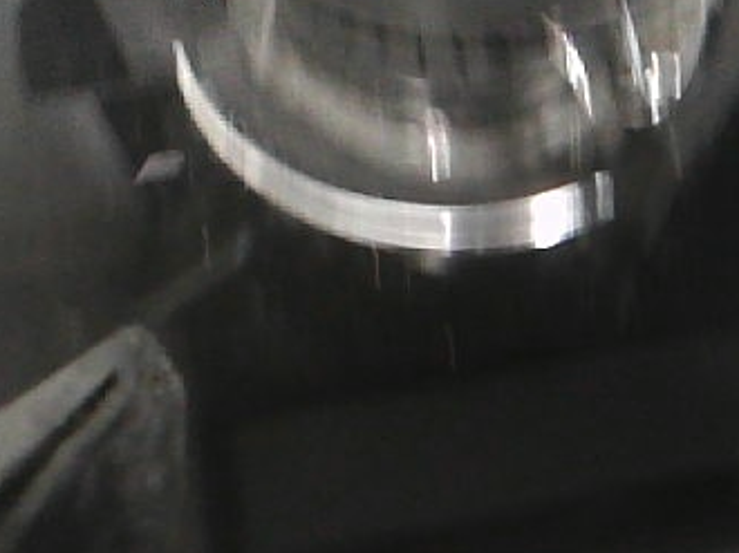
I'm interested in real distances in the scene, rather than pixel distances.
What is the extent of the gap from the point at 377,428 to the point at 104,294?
85 mm

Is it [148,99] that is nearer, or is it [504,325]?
[504,325]

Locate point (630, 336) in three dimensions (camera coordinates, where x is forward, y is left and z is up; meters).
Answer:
(0.295, -0.071, -0.017)

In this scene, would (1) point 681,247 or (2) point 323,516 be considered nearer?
(2) point 323,516

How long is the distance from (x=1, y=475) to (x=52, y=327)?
0.767ft

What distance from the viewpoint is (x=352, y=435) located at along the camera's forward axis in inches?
11.46

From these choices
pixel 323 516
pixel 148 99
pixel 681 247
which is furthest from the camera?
pixel 148 99

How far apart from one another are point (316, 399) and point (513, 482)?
0.056m

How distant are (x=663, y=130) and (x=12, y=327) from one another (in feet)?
0.622

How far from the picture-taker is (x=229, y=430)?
0.966 feet

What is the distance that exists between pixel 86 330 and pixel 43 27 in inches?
4.13

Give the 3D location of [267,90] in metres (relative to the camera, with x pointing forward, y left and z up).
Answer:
(0.317, 0.029, 0.053)

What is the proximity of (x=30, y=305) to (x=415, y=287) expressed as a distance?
0.104 meters

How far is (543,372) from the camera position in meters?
0.293

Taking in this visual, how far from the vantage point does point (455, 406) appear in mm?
291

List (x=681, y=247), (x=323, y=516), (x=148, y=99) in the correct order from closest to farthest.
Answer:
(x=323, y=516), (x=681, y=247), (x=148, y=99)

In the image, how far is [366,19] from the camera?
25.6 centimetres

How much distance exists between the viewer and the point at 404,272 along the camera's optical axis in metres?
0.308

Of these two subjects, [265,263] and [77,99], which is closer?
[265,263]

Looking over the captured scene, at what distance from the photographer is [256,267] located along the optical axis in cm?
31.2

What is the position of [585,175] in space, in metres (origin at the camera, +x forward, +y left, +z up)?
(0.301, -0.060, 0.028)

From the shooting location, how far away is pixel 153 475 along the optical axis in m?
0.107

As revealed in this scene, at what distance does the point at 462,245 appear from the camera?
30.6 cm
